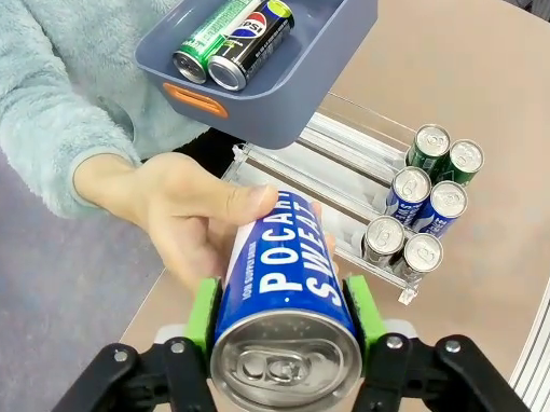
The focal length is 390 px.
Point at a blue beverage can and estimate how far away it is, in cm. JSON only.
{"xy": [287, 360], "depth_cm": 10.9}
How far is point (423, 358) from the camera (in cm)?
9.8
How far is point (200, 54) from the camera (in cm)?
41.5
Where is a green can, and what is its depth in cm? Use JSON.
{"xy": [464, 161], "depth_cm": 49.8}
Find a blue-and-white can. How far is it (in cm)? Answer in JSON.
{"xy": [409, 191], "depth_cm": 49.2}
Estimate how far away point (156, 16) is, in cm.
48.1
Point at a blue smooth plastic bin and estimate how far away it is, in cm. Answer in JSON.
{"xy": [287, 103], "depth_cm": 34.8}
